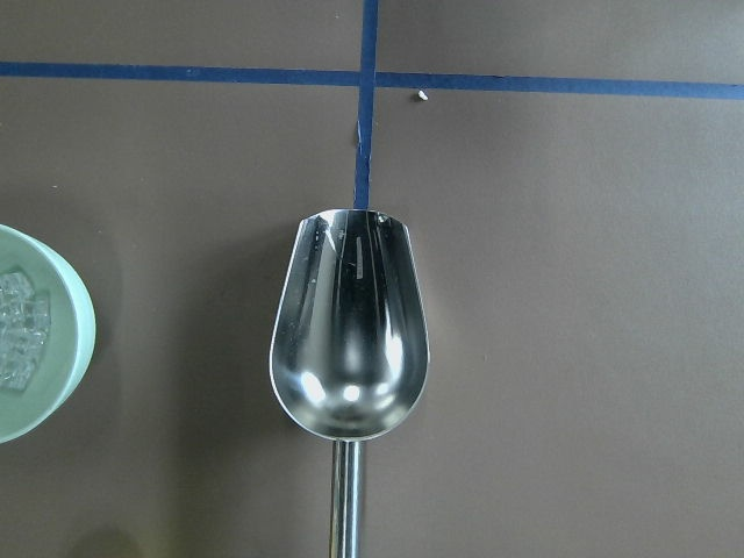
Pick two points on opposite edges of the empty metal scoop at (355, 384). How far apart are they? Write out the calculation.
Physical size ≈ 9.4 cm
Endpoints: (270, 370), (420, 395)
Size in the image = √((420 − 270)² + (395 − 370)²) = 152 px
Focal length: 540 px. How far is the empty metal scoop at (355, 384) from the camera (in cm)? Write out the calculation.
Depth = focal length × physical size / size in the image = 540 × 9.4 / 152 = 33.4 cm
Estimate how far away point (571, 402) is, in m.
0.369
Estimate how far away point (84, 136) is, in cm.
37.9
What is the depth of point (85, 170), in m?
0.379
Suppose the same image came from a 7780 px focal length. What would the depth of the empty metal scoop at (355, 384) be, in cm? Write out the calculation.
Depth = focal length × physical size / size in the image = 7780 × 9.4 / 152 = 481.1 cm
